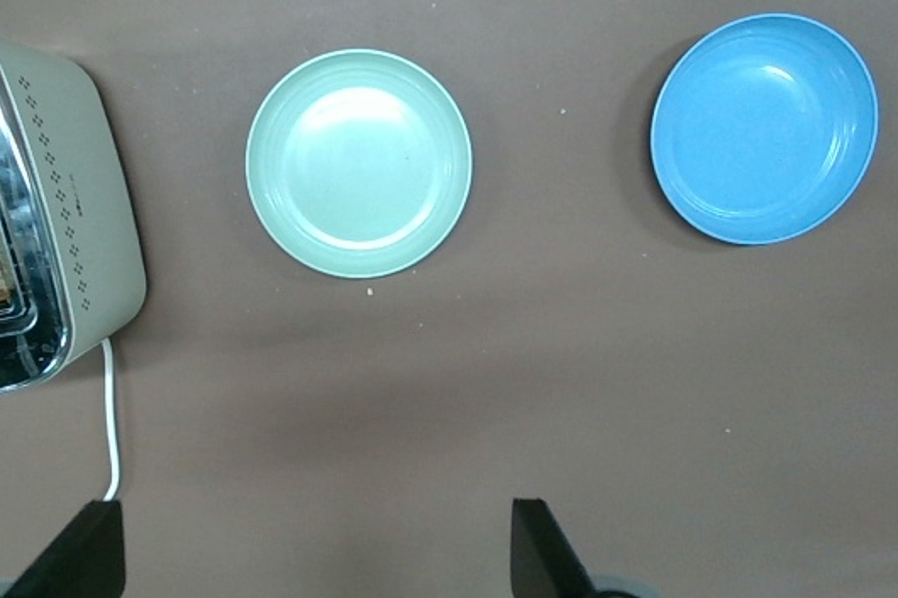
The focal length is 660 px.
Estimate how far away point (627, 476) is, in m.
0.651
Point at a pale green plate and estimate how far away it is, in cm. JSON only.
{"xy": [358, 165], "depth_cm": 59.0}
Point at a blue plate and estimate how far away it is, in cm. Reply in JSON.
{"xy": [764, 129], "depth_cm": 58.3}
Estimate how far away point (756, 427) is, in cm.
64.1
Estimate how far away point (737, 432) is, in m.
0.642
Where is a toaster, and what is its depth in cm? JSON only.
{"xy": [87, 200], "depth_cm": 50.1}
